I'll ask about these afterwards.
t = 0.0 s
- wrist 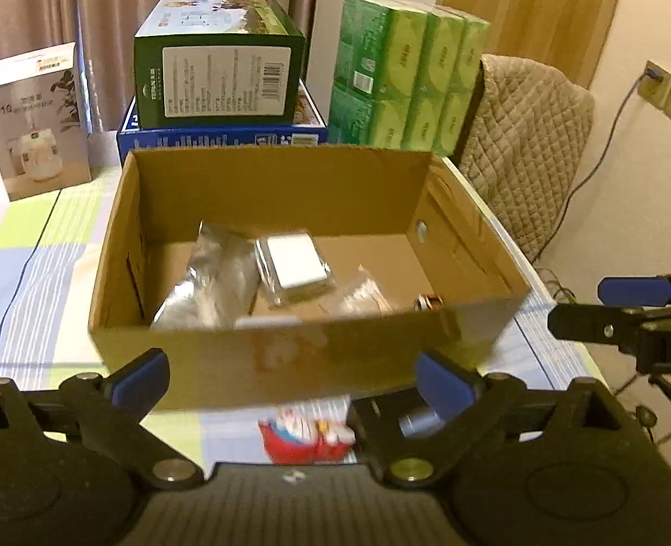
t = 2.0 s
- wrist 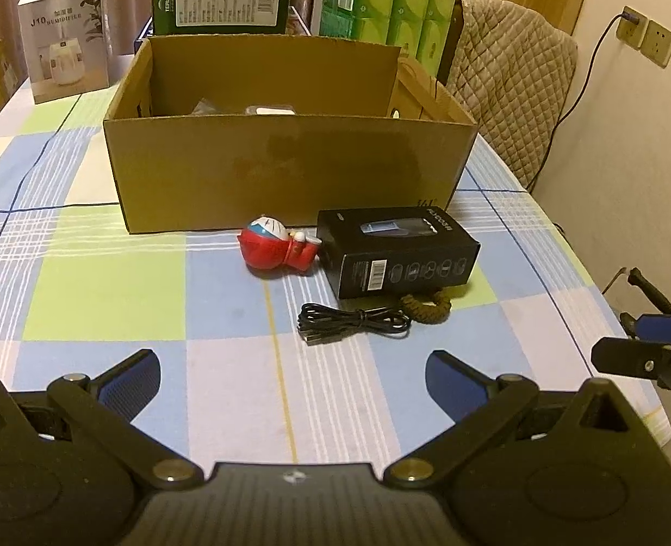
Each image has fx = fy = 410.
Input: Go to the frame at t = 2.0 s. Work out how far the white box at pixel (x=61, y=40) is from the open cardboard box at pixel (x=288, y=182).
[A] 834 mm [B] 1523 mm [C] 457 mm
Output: C
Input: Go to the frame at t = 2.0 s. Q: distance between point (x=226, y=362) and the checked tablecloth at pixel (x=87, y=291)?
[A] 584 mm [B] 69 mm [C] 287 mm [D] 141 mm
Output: D
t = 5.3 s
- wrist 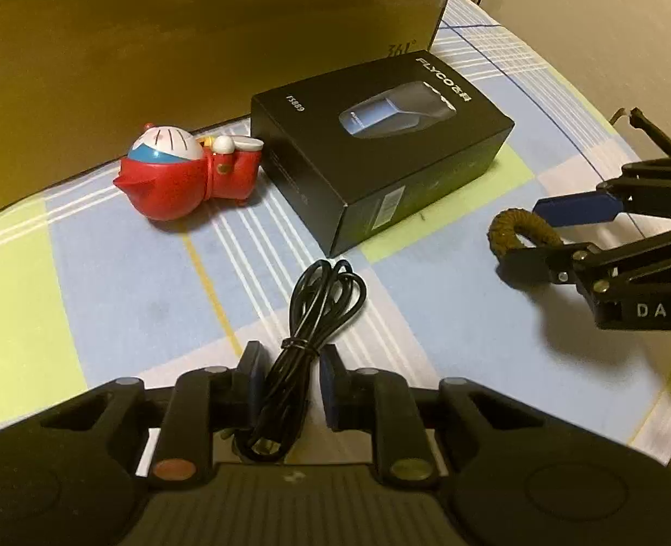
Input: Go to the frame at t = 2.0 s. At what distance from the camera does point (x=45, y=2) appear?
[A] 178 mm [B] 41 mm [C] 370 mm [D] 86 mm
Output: C
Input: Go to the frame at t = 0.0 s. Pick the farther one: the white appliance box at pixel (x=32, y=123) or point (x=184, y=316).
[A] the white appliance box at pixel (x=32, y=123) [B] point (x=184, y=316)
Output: A
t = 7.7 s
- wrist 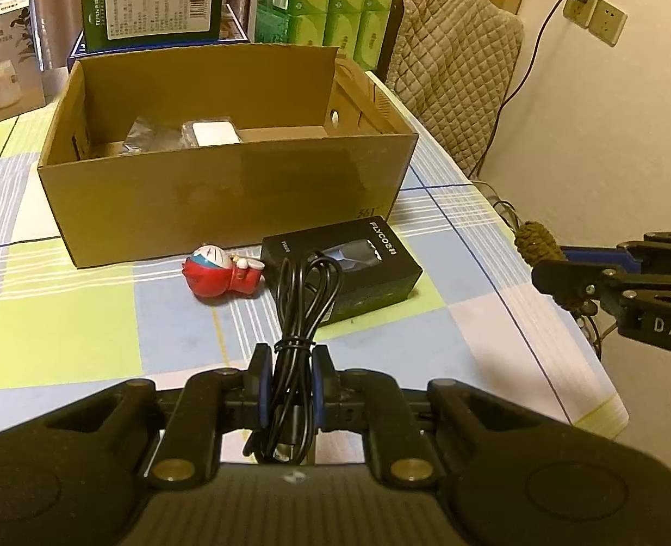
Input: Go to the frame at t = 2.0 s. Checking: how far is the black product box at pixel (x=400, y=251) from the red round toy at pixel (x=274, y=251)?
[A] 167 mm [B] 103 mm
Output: B
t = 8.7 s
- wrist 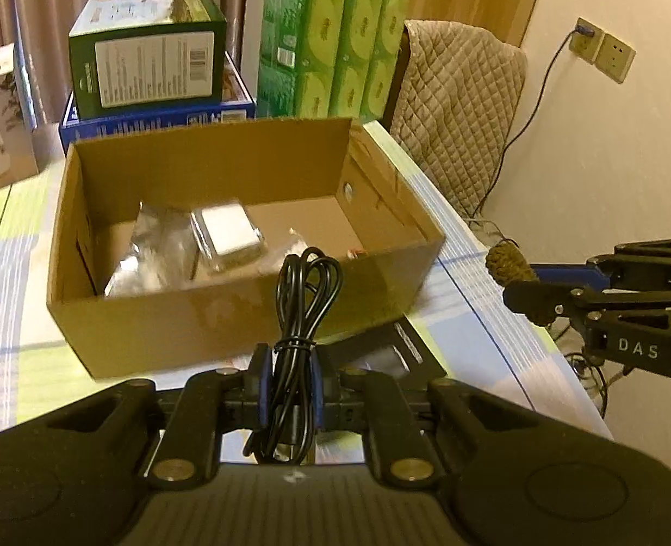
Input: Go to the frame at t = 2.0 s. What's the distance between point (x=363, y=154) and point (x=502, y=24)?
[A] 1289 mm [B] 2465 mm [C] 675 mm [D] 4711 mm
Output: C
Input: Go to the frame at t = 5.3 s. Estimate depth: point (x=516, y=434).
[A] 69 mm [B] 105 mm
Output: A
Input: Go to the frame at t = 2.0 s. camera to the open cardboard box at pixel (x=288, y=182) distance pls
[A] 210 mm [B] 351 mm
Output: B
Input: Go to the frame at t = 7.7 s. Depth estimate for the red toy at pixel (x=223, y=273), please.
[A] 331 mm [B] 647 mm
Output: A
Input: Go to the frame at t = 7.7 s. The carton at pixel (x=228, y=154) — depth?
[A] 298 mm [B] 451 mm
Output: A
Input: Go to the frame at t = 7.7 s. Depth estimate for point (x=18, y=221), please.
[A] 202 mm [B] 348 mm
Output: B
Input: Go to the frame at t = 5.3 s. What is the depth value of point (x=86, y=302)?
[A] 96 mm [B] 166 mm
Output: B
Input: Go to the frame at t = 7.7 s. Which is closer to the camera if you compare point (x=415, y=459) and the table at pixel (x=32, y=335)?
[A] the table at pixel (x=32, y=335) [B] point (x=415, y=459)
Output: B
